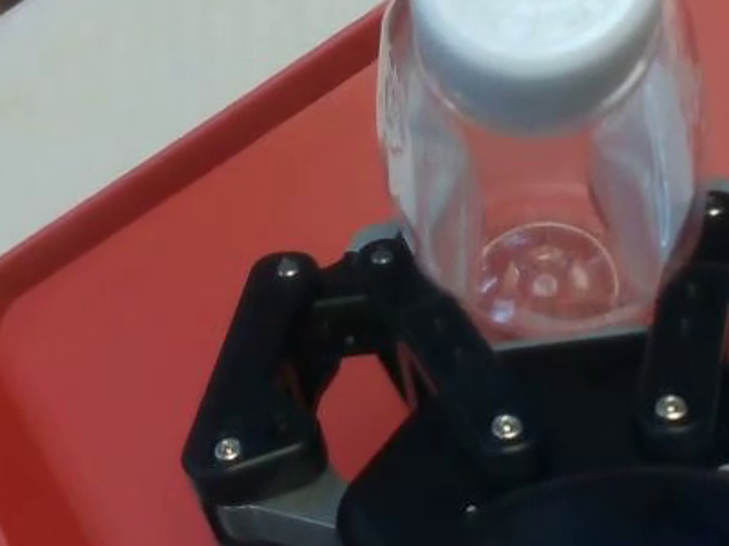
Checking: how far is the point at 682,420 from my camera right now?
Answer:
Approximately 0.133 m
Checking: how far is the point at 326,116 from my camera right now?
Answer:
Approximately 0.385 m
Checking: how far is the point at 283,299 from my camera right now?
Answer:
Approximately 0.188 m
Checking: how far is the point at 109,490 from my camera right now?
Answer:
Approximately 0.376 m
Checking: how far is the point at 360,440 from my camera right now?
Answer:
Approximately 0.361 m
